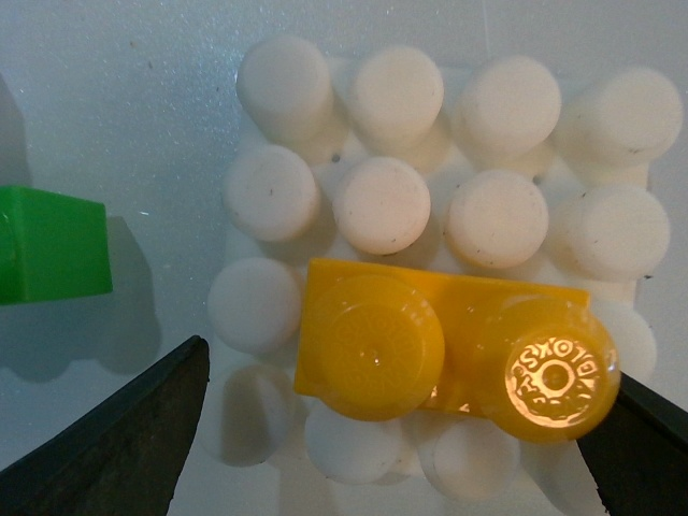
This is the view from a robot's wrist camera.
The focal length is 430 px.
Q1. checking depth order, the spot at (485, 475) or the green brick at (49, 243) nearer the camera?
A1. the spot at (485, 475)

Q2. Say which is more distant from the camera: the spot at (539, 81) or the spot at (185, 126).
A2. the spot at (185, 126)

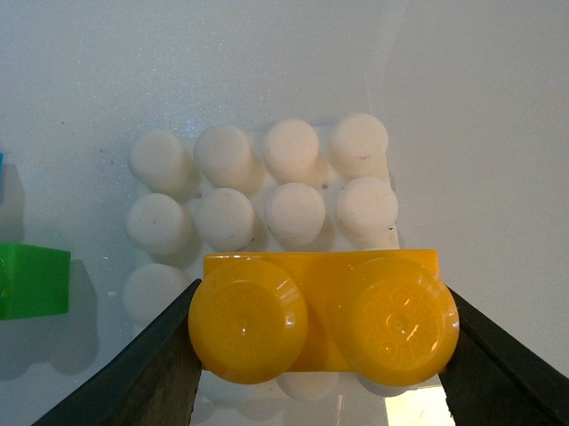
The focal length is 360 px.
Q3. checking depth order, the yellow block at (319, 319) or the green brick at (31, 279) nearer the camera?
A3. the yellow block

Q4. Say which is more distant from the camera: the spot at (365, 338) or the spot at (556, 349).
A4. the spot at (556, 349)

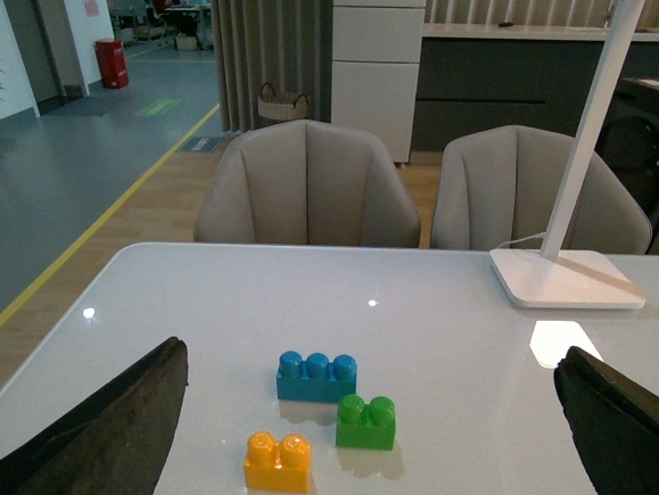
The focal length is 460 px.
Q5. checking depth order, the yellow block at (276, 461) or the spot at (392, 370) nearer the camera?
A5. the yellow block at (276, 461)

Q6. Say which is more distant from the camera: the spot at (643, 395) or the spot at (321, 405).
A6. the spot at (321, 405)

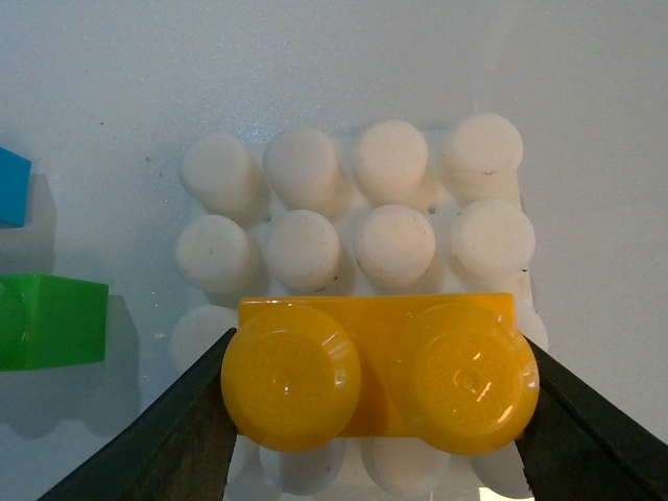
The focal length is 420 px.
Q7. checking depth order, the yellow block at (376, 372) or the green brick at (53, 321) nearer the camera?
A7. the yellow block

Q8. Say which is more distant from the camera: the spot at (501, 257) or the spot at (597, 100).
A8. the spot at (597, 100)

